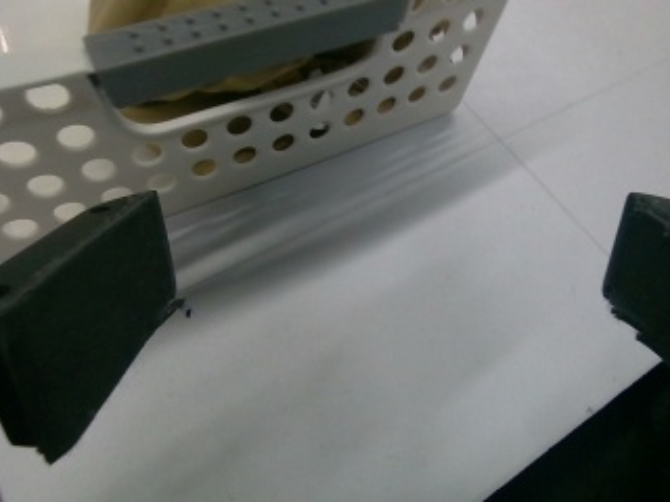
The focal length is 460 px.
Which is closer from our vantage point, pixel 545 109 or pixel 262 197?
pixel 262 197

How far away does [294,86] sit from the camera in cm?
14.6

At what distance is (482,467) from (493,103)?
0.526 ft

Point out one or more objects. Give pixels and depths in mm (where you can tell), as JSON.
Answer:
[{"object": "grey handle", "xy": [235, 36], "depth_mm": 105}, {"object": "cloth", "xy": [126, 9]}]

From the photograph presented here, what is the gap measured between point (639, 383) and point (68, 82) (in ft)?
0.631

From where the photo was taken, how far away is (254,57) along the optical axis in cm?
11.2

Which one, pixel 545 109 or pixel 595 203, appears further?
pixel 545 109

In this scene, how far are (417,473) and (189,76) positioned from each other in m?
0.127

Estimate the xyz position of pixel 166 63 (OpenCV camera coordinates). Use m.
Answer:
(-0.038, -0.042, 0.104)

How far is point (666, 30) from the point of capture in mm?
246

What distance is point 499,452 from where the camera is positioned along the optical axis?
0.458 ft

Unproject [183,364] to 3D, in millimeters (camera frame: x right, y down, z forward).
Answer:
(-49, 37, 151)

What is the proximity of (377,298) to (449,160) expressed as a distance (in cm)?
7.4

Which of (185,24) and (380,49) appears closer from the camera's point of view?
(185,24)

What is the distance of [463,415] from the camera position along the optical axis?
14.5 cm

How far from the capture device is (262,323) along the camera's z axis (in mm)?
158

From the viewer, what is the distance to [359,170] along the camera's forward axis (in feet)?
0.628

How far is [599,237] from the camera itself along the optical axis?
179 mm
